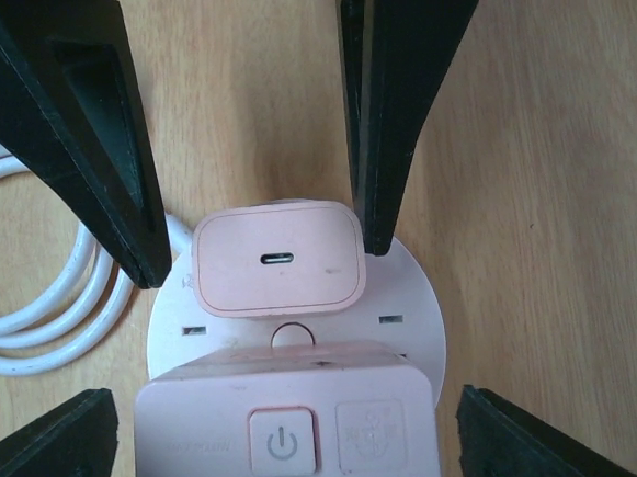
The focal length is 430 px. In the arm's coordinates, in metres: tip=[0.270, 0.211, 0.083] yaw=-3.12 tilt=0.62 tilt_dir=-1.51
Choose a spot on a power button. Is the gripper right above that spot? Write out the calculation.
Power button: pixel (282, 443)
Spot straight below the gripper: (285, 412)
Gap right in the image: about 0.000 m
Gap up in the image: about -0.003 m
Image right, in the arm's axes = (cos(yaw), sin(yaw)) = (cos(-3.12), sin(-3.12)) = (-1.000, -0.022)
Image up, in the arm's axes = (-sin(yaw), cos(yaw)) = (0.022, -1.000)
Move = gap right * image right + gap up * image up = 0.000 * (-1.000, -0.022) + (-0.003) * (0.022, -1.000) = (0.000, 0.003) m
Goal = tip + move = (0.270, 0.211) + (0.000, 0.003) = (0.270, 0.214) m
Length of the move = sqrt(0.000^2 + 0.003^2) = 0.003 m
Lined up (within 0.02 m)? 0.003 < 0.02, so yes
